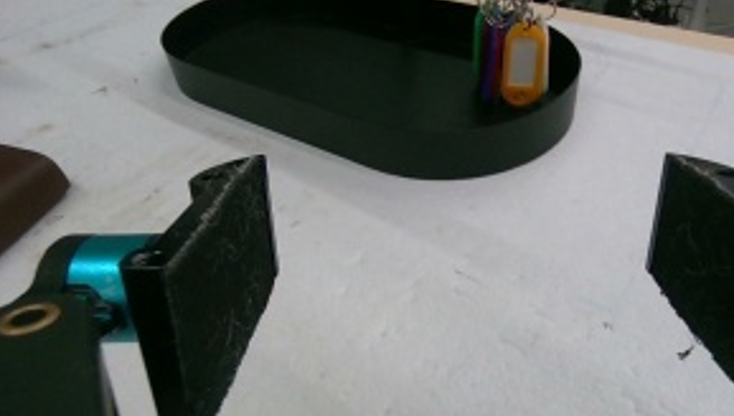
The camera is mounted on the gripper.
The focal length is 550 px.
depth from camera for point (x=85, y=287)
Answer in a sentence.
As far as I can tell, point (x=85, y=287) is 3 inches from the camera.
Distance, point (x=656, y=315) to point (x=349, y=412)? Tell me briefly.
The distance separating point (x=656, y=315) and point (x=349, y=412) is roughly 5 inches.
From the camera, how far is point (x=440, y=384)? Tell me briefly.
In camera coordinates, point (x=440, y=384) has a depth of 8 inches.
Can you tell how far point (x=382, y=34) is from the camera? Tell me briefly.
The distance between the lens and point (x=382, y=34) is 17 inches.
